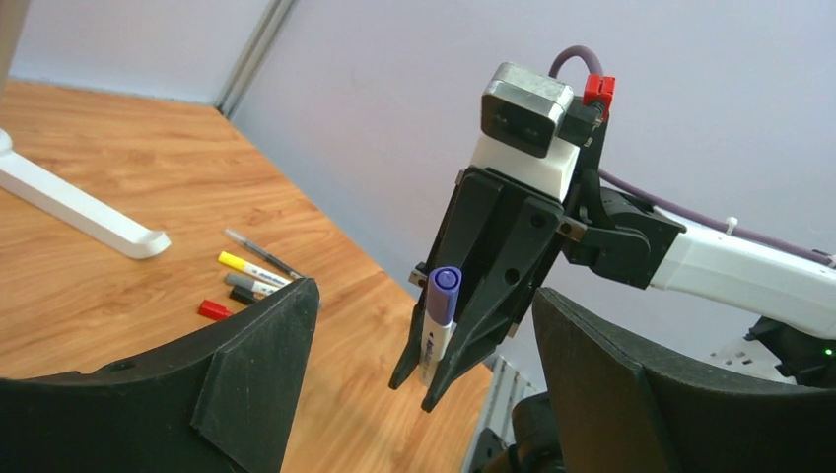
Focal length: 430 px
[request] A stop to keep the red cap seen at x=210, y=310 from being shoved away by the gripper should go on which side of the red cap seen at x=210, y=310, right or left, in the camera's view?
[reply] left
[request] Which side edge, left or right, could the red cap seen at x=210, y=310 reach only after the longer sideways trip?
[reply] right
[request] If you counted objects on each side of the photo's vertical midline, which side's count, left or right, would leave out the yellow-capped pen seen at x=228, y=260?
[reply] right
